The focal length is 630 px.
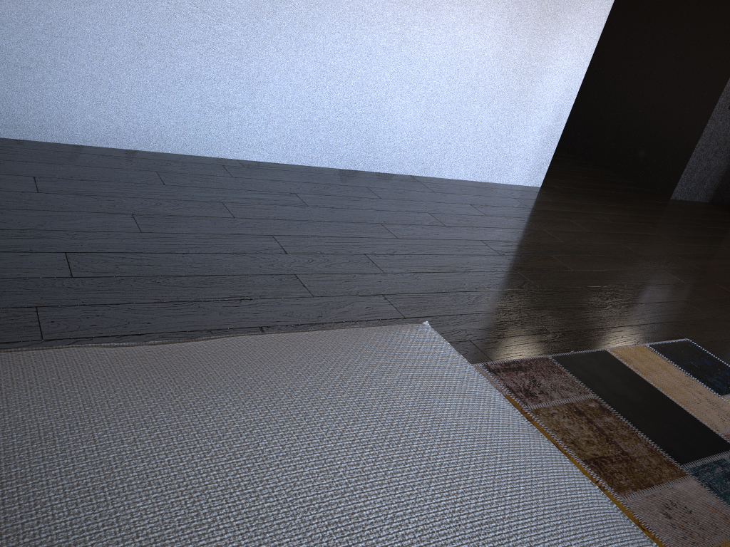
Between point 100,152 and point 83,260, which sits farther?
point 100,152

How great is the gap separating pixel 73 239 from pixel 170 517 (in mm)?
1524

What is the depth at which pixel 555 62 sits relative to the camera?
3765 mm

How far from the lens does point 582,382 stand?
76.8 inches

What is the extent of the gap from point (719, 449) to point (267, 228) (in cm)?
166

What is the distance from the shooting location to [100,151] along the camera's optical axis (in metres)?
2.69

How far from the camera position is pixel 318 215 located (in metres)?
2.68

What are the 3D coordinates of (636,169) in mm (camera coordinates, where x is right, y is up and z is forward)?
(2281, 910, 5303)

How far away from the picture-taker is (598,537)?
32.3 inches

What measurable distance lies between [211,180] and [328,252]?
0.72 meters

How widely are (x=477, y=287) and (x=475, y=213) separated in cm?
96

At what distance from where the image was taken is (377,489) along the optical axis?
2.45 feet

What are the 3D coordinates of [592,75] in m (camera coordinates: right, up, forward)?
(2.04, 1.81, 5.66)

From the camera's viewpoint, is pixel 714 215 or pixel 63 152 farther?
pixel 714 215

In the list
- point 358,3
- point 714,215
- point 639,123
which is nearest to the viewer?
point 358,3

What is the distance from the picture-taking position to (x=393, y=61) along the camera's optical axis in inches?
127

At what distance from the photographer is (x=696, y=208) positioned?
4995mm

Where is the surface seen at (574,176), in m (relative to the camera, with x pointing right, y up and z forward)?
(1.61, 0.77, 4.85)

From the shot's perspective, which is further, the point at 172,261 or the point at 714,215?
the point at 714,215

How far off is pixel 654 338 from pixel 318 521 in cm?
210

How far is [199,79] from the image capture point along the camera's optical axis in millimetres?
2803

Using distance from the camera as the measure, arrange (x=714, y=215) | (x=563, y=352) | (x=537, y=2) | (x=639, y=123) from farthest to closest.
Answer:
(x=639, y=123)
(x=714, y=215)
(x=537, y=2)
(x=563, y=352)

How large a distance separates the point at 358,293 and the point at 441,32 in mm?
1814
